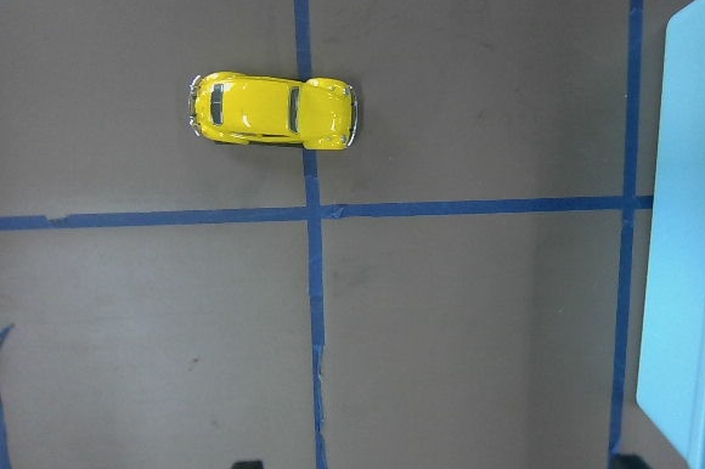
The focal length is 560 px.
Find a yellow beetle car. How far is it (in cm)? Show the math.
Position in the image: (238, 108)
Edge pixels: (190, 105), (356, 116)
Span in the image = sqrt((356 - 190)**2 + (116 - 105)**2) = 166 px
Real span ~ 11.4 cm
Distance = focal length * real span / span in the image = 560 * 11.4 / 166 = 38.5 cm
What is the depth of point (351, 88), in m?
0.397
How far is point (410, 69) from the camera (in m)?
0.402
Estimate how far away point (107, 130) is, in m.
0.397
